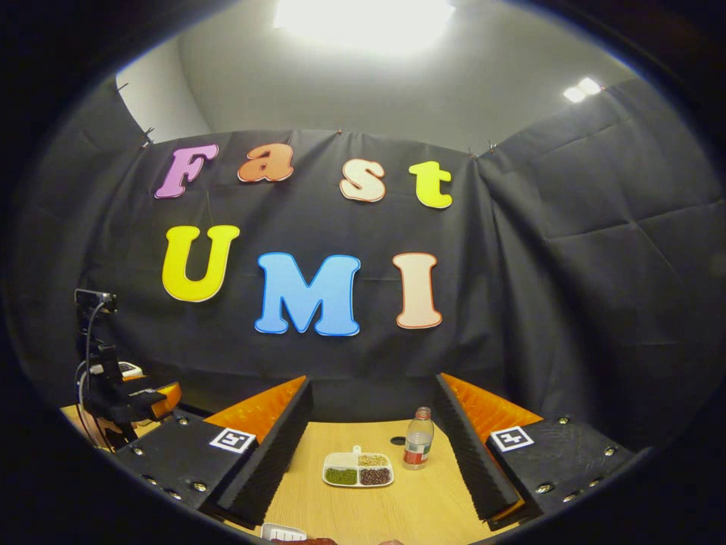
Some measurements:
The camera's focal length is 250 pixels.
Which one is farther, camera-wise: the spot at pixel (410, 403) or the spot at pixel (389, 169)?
The spot at pixel (389, 169).
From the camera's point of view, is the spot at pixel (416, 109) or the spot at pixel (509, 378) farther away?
The spot at pixel (416, 109) sits farther back.
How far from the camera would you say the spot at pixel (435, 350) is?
Looks like 77.1 cm.
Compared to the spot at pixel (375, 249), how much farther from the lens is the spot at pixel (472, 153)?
Approximately 27.3 cm.
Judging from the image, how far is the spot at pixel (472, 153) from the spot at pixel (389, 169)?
Just about 58.2 cm.
